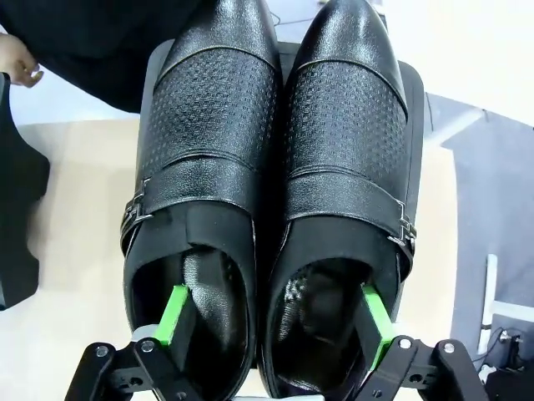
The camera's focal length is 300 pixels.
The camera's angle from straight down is 9°.
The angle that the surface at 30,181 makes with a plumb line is 0°.
